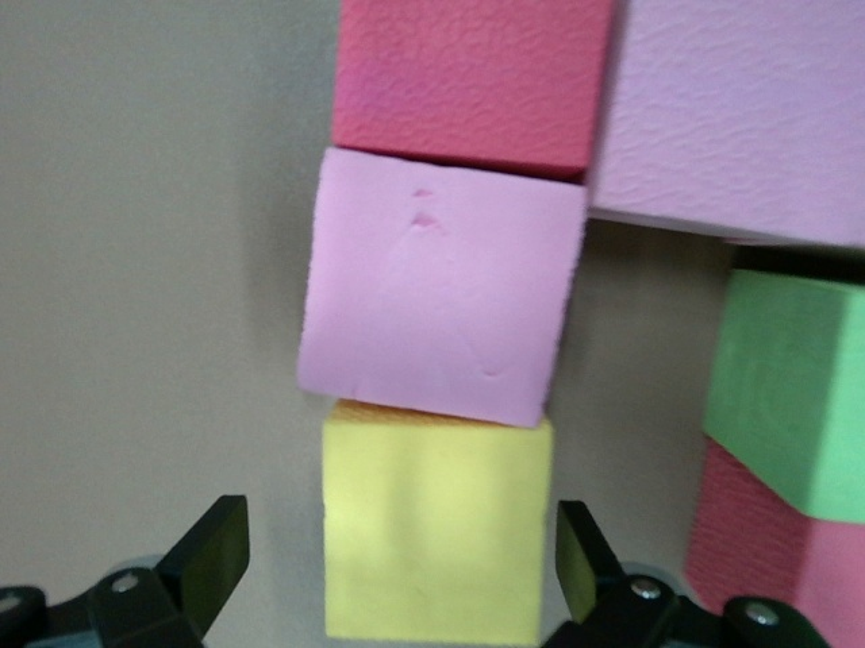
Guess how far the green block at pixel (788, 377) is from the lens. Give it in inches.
It's about 5.7 in away.
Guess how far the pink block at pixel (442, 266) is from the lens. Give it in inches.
It's about 4.9 in away.
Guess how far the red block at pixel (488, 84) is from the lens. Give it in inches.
It's about 4.7 in away.
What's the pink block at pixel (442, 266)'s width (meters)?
0.061 m
